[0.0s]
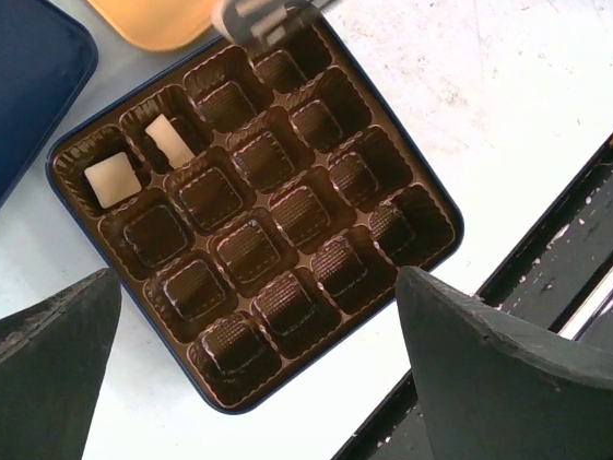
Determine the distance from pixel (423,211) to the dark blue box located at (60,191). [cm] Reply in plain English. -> Taking depth into account, pixel (423,211) and the dark blue box located at (60,191) are 21.6 centimetres apart.
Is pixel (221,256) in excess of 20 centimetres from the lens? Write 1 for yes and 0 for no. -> 1
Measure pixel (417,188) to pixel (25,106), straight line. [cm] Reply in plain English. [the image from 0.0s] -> The vector from pixel (417,188) to pixel (25,106) has a length of 25.8 centimetres.
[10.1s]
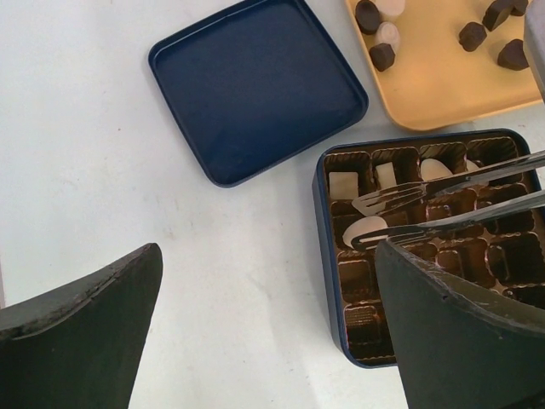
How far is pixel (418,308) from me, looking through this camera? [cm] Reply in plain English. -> In camera coordinates, pixel (418,308) has a depth of 10.5 centimetres.
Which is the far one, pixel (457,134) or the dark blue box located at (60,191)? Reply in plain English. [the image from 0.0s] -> Comparing pixel (457,134) with the dark blue box located at (60,191), the object at greater depth is pixel (457,134).
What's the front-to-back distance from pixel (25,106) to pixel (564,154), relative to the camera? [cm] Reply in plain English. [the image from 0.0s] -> The additional distance from the camera to pixel (564,154), beyond pixel (25,106), is 8.0 centimetres.
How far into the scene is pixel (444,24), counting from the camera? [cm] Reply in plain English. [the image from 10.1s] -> The z-distance from the camera to pixel (444,24) is 40.5 centimetres.
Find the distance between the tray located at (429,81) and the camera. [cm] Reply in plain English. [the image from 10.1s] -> From where the picture was taken, the tray located at (429,81) is about 39.0 centimetres away.
